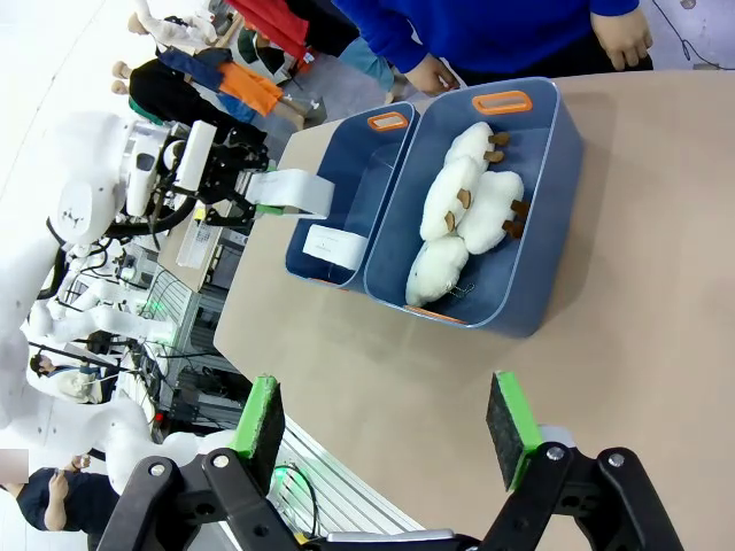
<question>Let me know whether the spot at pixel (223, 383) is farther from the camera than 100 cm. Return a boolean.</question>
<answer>True</answer>
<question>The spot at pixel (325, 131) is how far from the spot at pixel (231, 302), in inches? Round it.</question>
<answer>It comes to 19 in.</answer>
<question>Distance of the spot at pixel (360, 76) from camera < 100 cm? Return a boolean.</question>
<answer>False</answer>
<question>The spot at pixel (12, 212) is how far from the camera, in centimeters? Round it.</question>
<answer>Looks like 353 cm.</answer>
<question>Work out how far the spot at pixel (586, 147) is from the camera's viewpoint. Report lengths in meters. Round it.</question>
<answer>Depth: 0.42 m.</answer>
